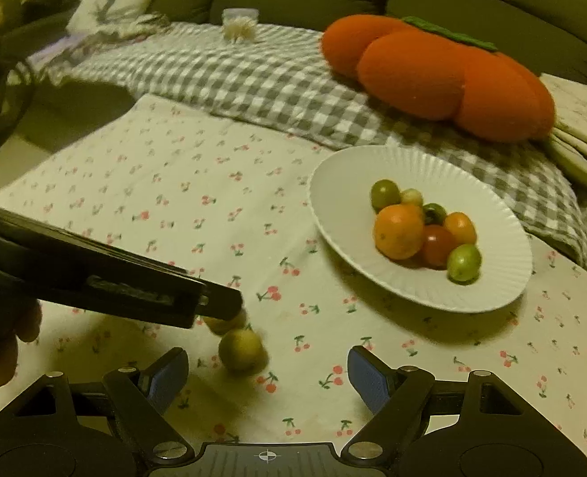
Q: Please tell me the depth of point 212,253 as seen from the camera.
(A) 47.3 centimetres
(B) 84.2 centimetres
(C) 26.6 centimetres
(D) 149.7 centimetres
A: C
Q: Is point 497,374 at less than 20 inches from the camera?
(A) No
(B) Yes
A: B
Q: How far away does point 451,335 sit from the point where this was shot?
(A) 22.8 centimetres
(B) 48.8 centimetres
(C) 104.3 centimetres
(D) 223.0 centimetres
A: A
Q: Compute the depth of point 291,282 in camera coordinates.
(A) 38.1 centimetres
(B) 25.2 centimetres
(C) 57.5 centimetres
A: B
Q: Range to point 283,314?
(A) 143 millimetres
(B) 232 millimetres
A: B
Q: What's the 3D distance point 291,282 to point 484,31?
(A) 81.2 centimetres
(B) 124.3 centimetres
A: A
